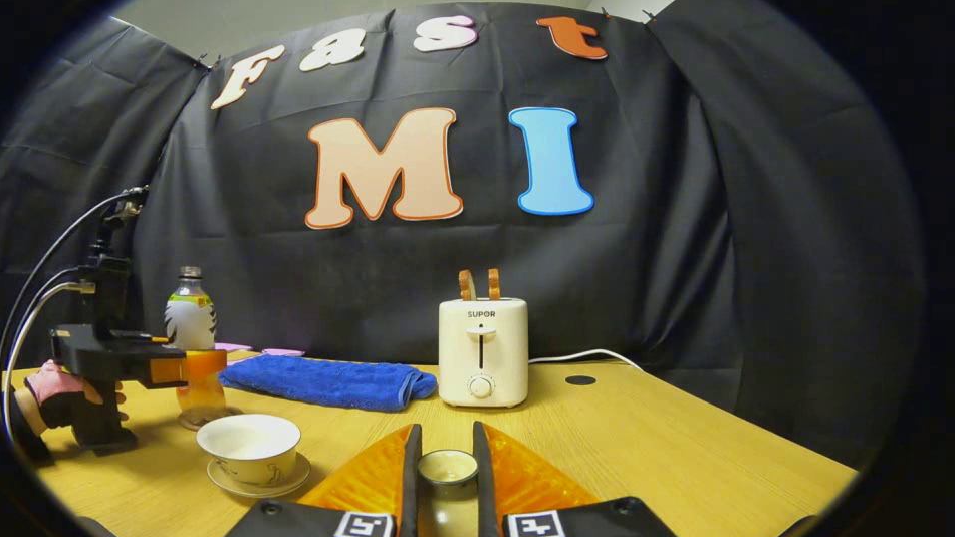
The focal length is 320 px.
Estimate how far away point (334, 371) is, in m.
0.505
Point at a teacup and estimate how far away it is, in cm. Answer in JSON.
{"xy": [249, 442], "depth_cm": 20.5}
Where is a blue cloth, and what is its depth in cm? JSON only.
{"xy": [374, 386], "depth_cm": 46.5}
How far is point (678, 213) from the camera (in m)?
0.606
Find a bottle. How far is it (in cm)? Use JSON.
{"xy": [191, 311], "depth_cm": 28.5}
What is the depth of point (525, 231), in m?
0.705
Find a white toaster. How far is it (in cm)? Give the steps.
Pixel: (481, 323)
Endpoints: (439, 352), (527, 352)
Size in pixels = 527 − 439 = 88 px
Physical size ≈ 12.6 cm
Depth = focal length × physical size / size in pixels = 320 × 12.6 / 88 = 45.8 cm
